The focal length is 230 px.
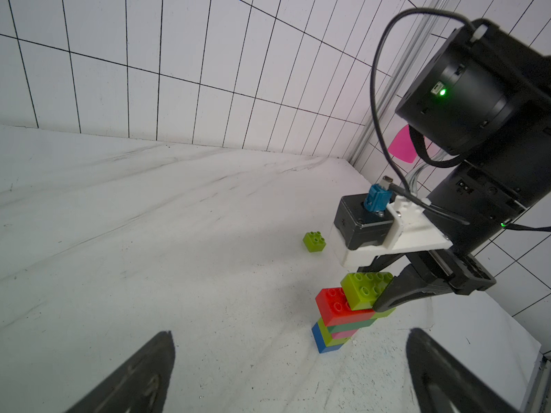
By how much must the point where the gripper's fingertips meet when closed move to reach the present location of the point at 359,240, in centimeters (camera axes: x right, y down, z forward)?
(5.5, -2.8, 6.6)

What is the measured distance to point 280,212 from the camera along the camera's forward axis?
478 mm

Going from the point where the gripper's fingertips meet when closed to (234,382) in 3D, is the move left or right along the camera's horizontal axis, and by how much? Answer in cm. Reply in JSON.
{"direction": "left", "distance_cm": 4.6}

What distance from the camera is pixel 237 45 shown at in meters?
0.49

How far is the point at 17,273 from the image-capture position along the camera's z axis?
24.7 centimetres

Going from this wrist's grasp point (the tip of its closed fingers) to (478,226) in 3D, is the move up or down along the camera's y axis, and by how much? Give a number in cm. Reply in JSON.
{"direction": "up", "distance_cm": 3.6}

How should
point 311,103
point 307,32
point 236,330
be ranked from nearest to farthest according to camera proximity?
point 236,330, point 307,32, point 311,103

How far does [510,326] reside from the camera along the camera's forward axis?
1.591ft

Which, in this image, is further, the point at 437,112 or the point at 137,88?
the point at 137,88

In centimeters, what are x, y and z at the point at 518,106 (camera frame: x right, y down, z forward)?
(16.0, -6.2, 14.6)

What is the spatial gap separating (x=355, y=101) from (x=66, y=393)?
2.724ft

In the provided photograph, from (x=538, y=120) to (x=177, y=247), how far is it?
15.06 inches

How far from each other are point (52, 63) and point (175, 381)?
48.9cm

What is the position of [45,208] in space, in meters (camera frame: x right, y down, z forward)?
(-0.291, 0.003, 0.307)

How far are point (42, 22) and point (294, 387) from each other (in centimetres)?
58.9

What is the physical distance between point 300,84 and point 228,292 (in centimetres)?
52.6

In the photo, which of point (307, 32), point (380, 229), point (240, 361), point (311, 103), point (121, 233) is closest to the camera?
point (380, 229)

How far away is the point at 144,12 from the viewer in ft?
1.32

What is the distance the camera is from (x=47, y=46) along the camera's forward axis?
1.247 ft

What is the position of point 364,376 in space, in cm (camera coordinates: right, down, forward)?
(11.6, 20.7, 29.6)

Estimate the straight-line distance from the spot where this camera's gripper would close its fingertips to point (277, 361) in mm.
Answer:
214

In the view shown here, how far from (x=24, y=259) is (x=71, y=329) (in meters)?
0.10

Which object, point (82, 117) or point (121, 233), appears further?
point (82, 117)

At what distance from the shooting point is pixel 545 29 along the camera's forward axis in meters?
0.47

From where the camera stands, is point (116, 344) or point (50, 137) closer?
point (116, 344)

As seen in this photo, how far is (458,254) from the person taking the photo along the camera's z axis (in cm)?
18.9

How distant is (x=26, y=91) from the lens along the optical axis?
1.314 ft
